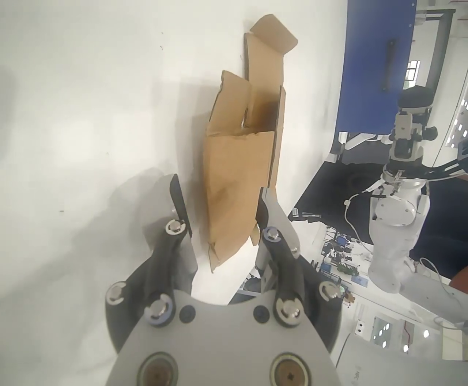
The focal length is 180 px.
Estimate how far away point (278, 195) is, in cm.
29.1
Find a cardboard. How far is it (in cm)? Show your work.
Position in the image: (254, 170)
Edge pixels: (225, 260), (261, 18)
Apparent size = sqrt((261 - 225)^2 + (260 - 18)^2) = 245 px
True size ≈ 21.6 cm
Depth = focal length * true size / apparent size = 180 * 21.6 / 245 = 15.9 cm
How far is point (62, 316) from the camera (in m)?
0.09
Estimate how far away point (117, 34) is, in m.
0.08
